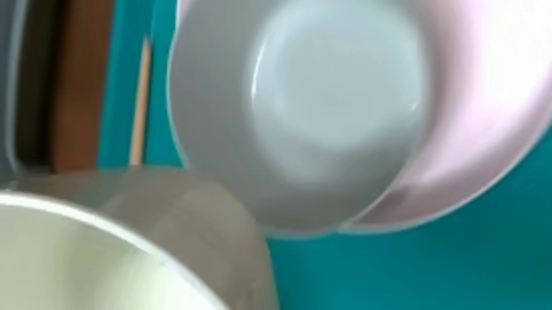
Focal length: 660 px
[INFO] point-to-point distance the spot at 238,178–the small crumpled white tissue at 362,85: no small crumpled white tissue visible
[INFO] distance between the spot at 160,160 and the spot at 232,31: 9.7 cm
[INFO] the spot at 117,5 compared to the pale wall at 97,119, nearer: no pale wall in view
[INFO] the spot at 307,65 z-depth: 30.7 cm
